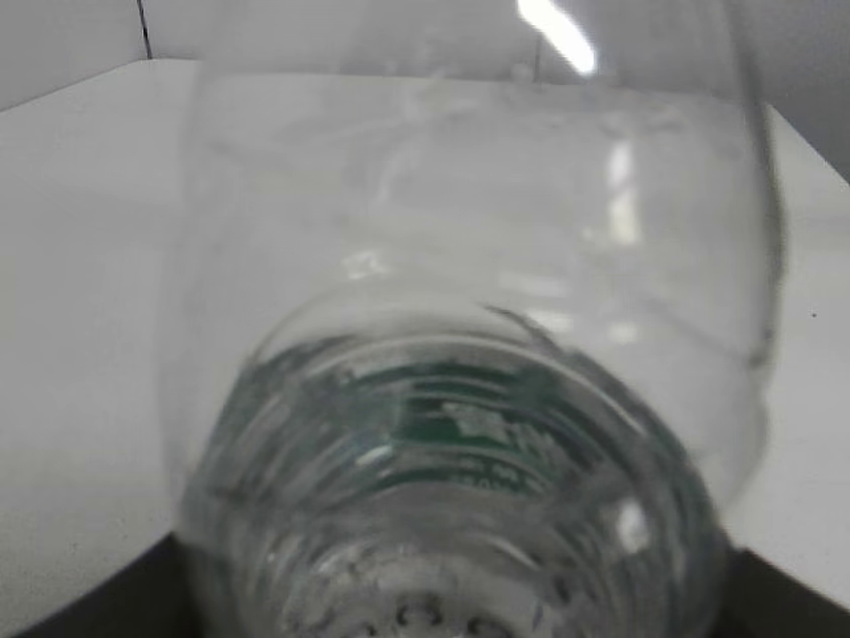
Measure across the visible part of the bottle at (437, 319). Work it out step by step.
True span: about 25.5 cm
Endpoints: (162, 319), (773, 319)
Span in pixels = 773 - 162 = 611 px
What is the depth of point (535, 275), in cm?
31.7
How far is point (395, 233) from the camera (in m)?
0.340
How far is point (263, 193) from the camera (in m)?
0.373
